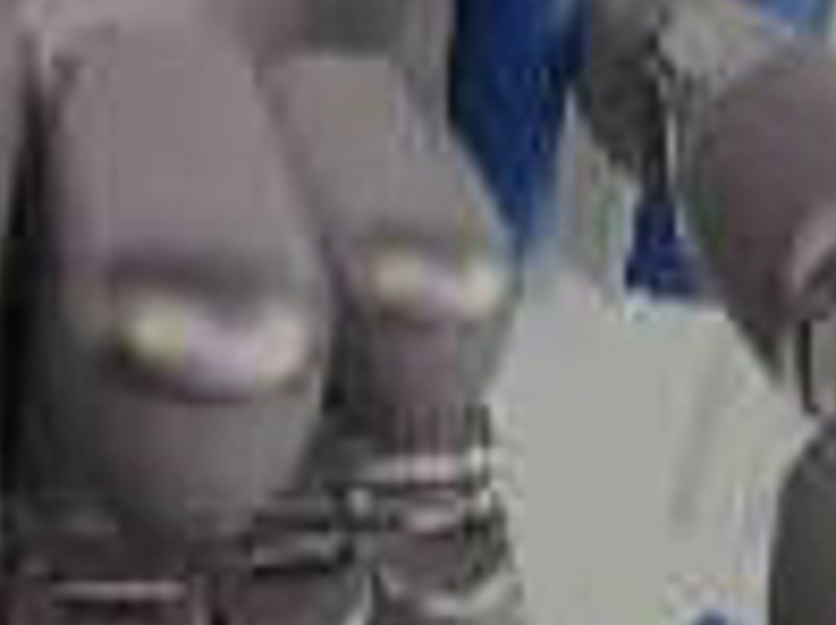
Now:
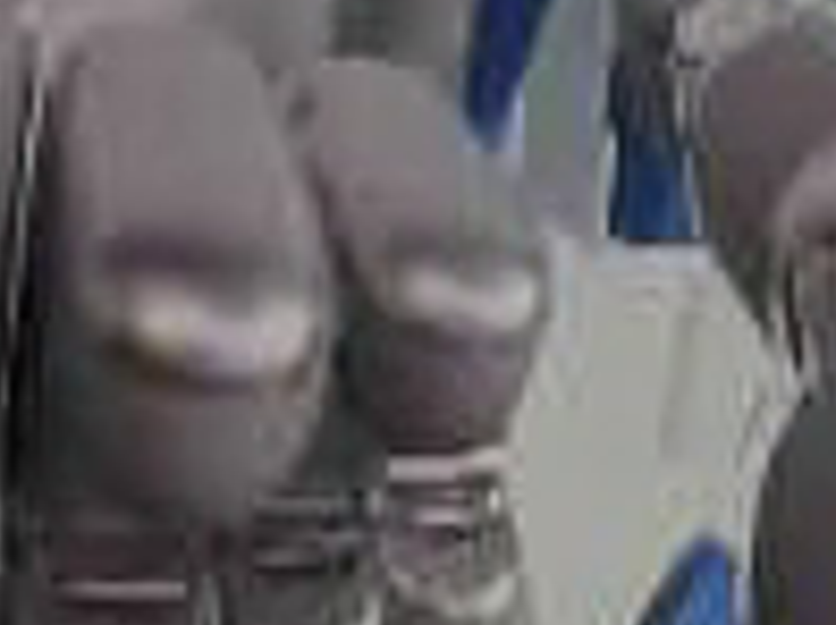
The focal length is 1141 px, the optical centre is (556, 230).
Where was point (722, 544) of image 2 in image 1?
[728, 624]
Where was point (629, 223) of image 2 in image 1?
[646, 276]
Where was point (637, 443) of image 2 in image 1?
[646, 516]
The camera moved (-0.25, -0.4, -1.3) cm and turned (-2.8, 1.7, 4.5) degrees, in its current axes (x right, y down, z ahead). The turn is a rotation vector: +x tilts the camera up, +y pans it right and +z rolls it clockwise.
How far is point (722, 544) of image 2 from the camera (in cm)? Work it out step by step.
Same point in image 1: (728, 624)
Lens distortion: too large to triangulate
Depth by eye ≈ 35.4 cm
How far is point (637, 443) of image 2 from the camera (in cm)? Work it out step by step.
Same point in image 1: (646, 516)
Lens distortion: too large to triangulate
Depth by eye ≈ 27.2 cm
